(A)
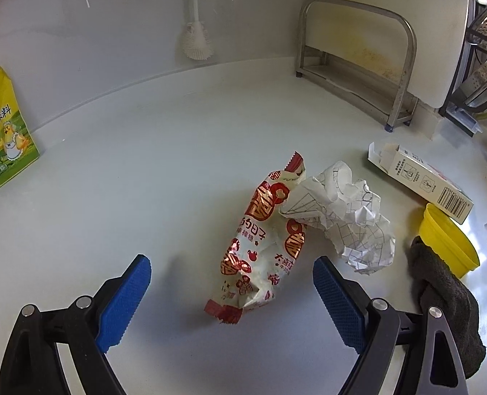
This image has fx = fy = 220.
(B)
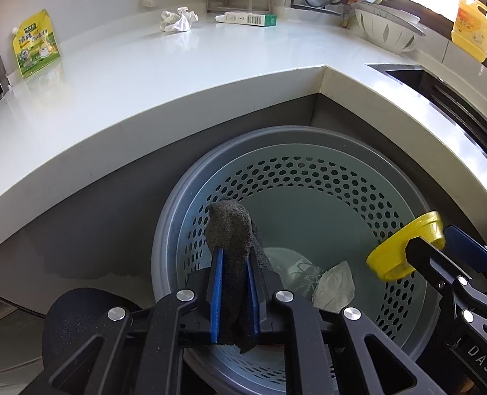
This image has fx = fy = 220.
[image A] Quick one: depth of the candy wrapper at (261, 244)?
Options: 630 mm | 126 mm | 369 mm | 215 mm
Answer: 126 mm
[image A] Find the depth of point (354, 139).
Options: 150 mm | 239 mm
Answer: 239 mm
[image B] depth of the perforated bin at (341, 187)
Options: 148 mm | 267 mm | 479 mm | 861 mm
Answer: 267 mm
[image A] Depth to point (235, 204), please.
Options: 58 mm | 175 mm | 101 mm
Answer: 175 mm
